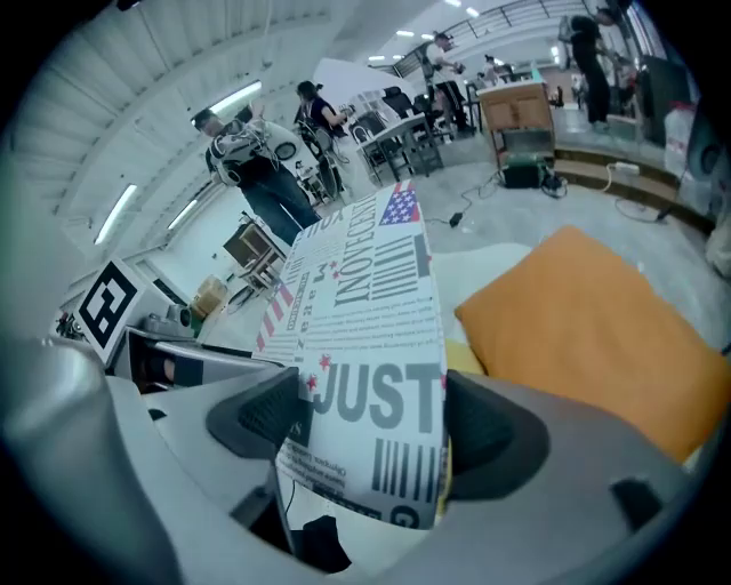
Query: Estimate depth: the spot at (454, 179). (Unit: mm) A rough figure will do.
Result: 1456 mm
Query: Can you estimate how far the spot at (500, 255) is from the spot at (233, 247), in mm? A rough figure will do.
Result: 2235 mm
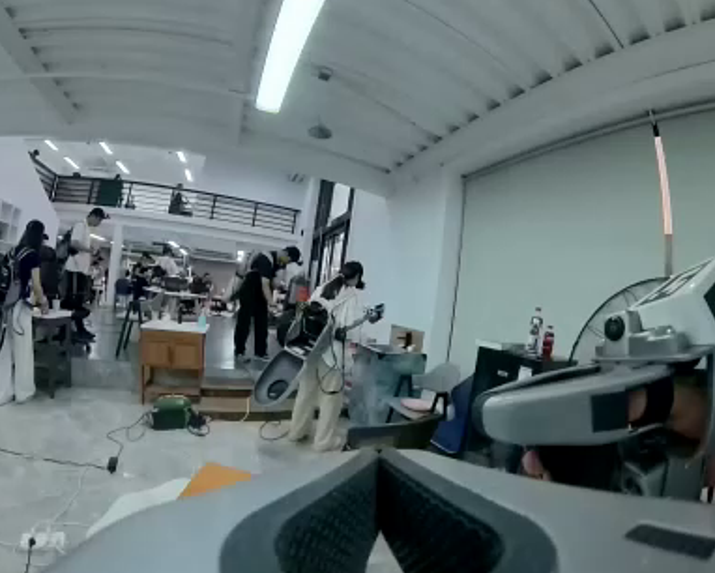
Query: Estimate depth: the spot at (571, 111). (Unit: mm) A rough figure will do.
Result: 1319 mm
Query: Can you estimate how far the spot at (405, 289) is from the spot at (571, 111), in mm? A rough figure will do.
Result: 2071 mm
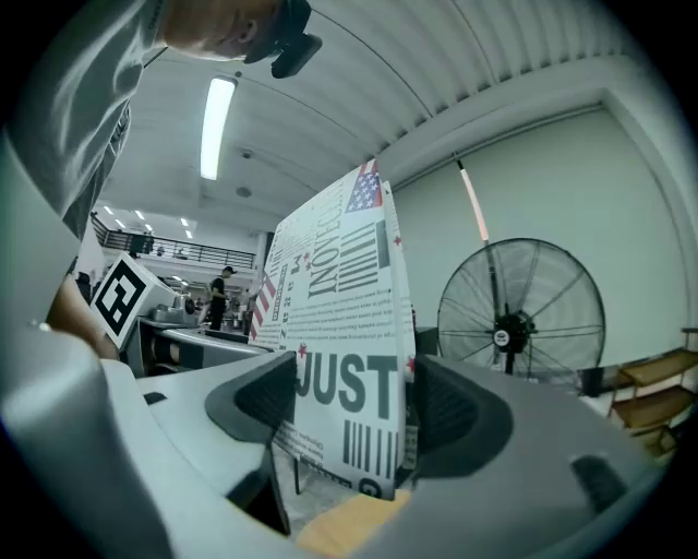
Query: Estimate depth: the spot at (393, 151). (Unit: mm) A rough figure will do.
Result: 1423 mm
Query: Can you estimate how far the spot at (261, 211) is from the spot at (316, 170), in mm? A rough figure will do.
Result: 1265 mm
